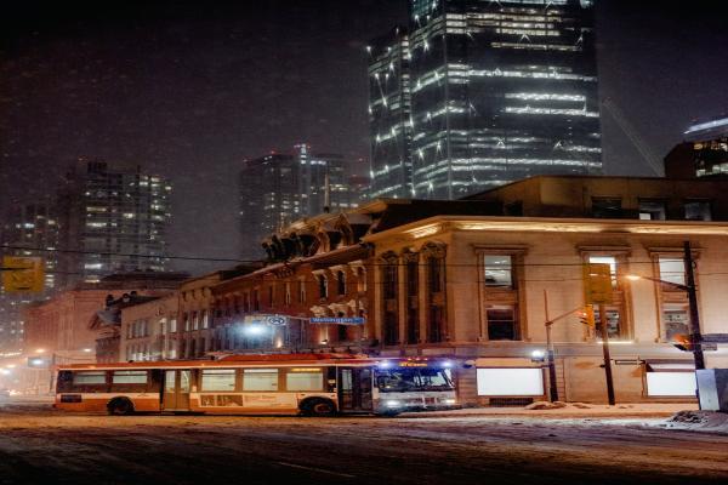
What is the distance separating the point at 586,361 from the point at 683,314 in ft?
23.7

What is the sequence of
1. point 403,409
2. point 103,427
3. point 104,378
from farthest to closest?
point 104,378, point 403,409, point 103,427

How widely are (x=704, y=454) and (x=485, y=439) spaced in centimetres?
621

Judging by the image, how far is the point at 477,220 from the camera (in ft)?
146

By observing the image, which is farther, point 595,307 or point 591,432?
point 595,307

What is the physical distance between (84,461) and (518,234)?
3261 cm

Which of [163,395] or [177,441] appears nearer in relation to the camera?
[177,441]

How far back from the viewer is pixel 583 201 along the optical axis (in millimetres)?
48469

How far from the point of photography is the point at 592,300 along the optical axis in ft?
115

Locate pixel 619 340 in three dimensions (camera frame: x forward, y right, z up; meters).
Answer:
(46.38, 14.91, -5.70)

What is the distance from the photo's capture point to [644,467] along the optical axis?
51.2 feet

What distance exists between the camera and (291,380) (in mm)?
37500

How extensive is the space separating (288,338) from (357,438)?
37008 millimetres

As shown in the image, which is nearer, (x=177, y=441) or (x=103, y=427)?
(x=177, y=441)

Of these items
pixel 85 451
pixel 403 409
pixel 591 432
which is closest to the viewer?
pixel 85 451

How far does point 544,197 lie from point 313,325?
1957 cm

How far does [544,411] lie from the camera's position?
125 ft

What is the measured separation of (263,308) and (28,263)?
3846 cm

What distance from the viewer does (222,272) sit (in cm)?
7275

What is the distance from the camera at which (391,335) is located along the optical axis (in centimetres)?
4969

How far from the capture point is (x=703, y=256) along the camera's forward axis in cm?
4744

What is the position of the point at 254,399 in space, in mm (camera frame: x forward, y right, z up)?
(38156, -5274, -7547)

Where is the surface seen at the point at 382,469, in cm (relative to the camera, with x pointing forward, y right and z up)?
(1523, 36, -436)
